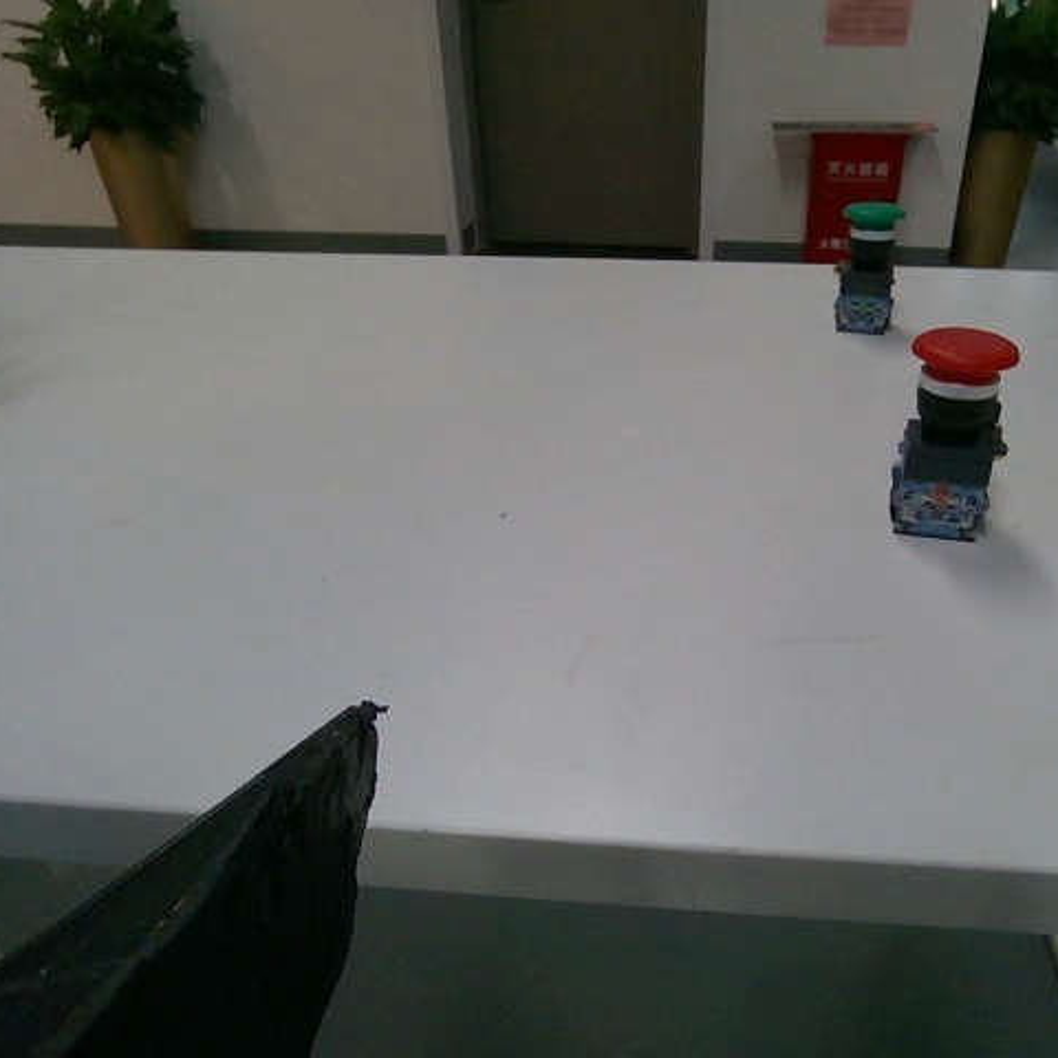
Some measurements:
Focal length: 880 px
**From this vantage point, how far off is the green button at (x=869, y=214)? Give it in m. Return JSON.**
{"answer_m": 0.537}

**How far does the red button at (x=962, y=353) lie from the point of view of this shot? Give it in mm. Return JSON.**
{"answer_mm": 312}

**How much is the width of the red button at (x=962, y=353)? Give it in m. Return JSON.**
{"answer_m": 0.035}

